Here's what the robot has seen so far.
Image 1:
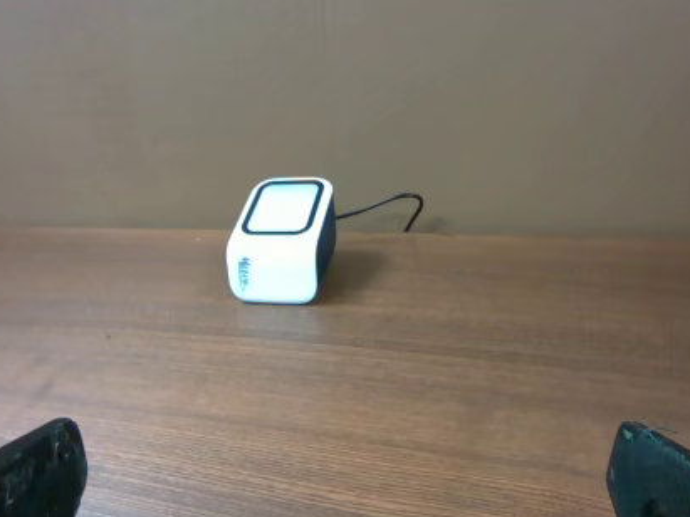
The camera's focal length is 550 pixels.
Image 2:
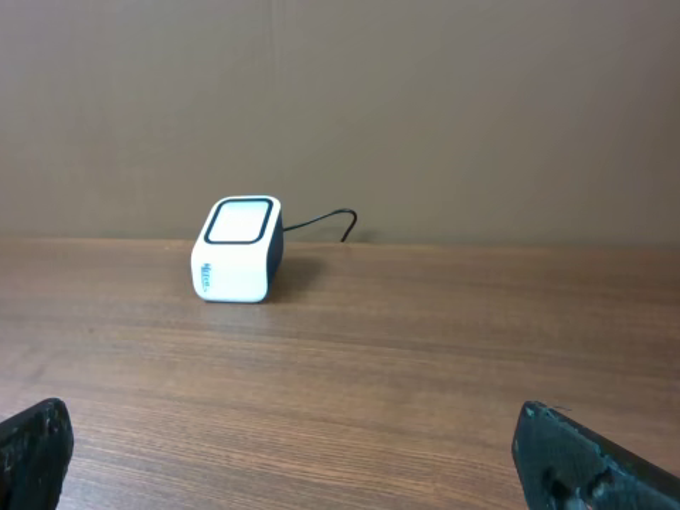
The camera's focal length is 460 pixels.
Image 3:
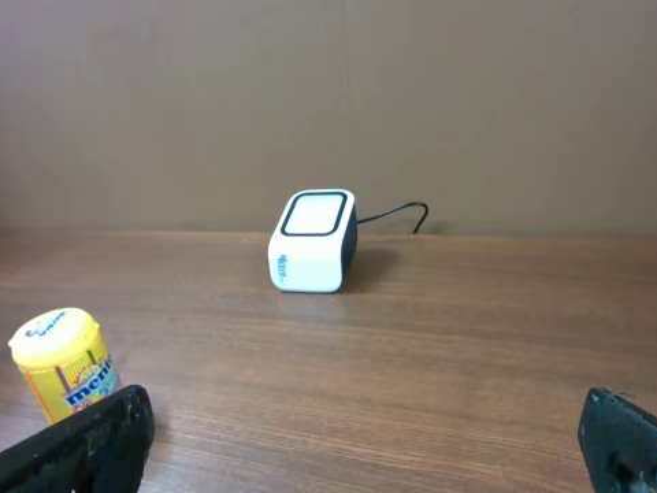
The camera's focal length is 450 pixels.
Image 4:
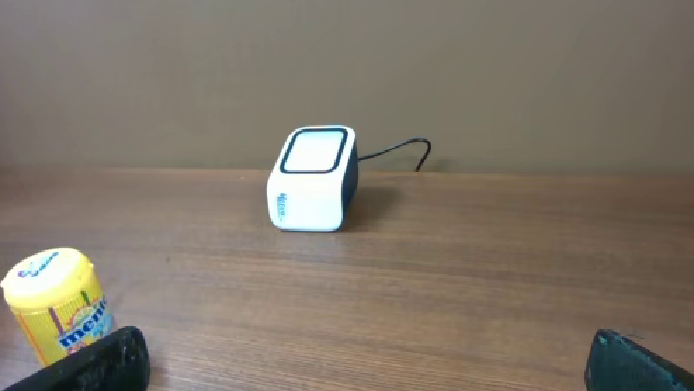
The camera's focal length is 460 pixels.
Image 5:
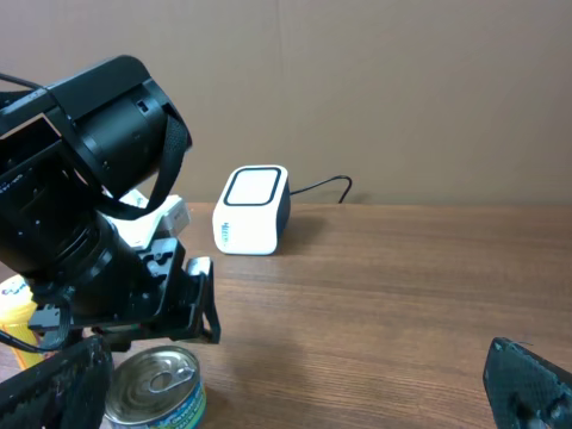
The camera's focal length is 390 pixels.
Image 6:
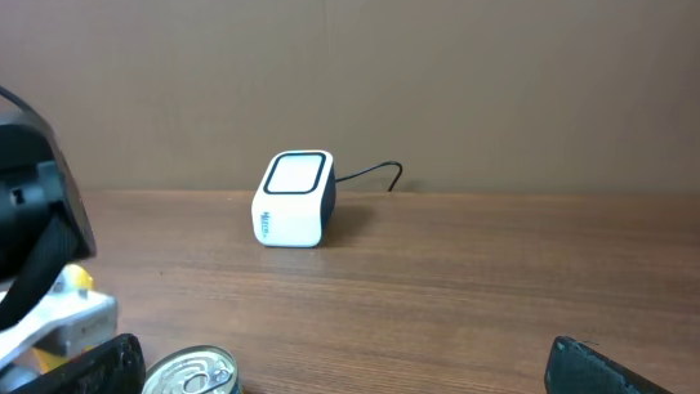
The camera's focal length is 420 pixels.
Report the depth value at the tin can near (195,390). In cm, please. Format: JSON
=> {"estimate_cm": 29.2}
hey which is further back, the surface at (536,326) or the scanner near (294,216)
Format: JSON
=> {"estimate": "scanner near (294,216)"}
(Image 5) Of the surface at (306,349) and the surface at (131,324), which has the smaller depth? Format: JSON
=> {"estimate": "surface at (131,324)"}
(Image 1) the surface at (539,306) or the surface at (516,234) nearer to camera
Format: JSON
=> {"estimate": "surface at (539,306)"}
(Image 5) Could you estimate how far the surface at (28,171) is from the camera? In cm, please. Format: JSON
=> {"estimate_cm": 19.1}
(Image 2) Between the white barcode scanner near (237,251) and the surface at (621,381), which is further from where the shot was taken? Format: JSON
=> {"estimate": "white barcode scanner near (237,251)"}
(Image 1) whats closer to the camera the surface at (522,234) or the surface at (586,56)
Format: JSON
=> {"estimate": "surface at (586,56)"}
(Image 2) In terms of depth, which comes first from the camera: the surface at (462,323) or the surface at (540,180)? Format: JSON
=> {"estimate": "surface at (462,323)"}
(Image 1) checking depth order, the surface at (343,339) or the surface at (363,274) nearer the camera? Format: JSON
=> {"estimate": "surface at (343,339)"}
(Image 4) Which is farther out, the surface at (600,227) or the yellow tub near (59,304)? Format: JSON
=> {"estimate": "surface at (600,227)"}
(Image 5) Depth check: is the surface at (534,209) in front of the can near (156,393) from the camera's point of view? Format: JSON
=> {"estimate": false}
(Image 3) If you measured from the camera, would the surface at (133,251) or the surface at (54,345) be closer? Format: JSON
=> {"estimate": "surface at (54,345)"}
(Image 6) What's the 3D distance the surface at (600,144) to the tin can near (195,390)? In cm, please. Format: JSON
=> {"estimate_cm": 56.3}
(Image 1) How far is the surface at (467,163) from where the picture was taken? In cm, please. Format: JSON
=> {"estimate_cm": 61.2}
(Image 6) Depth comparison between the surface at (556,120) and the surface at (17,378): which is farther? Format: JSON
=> {"estimate": "surface at (556,120)"}
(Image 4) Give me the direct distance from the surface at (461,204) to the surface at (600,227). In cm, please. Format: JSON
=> {"estimate_cm": 15.1}
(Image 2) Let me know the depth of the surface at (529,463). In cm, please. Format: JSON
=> {"estimate_cm": 9.4}
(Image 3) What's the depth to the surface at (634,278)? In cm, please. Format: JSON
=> {"estimate_cm": 45.3}
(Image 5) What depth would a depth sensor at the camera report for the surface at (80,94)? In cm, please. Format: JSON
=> {"estimate_cm": 19.7}
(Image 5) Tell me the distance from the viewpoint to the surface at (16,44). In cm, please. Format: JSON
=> {"estimate_cm": 71.4}
